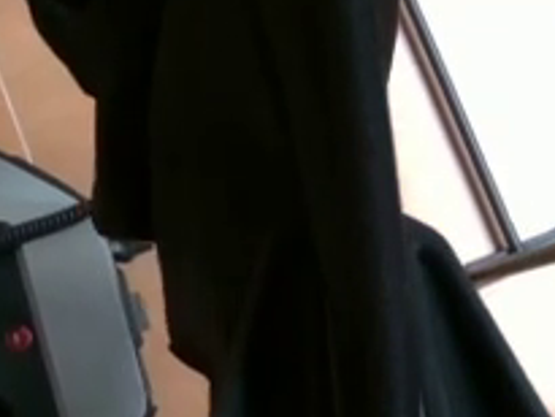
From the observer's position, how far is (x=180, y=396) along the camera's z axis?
48.79 inches

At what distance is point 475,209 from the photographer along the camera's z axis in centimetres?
127.7

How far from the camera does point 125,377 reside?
997mm

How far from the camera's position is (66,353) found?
3.275 ft

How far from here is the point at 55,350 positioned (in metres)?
0.998

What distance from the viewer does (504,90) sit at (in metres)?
1.297

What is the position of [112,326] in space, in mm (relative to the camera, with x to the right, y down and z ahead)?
(-193, 137, 1007)

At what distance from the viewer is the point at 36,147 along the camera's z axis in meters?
1.295

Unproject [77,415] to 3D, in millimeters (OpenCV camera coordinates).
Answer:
(-230, 237, 985)

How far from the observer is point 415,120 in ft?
4.217

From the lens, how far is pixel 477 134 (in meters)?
1.287
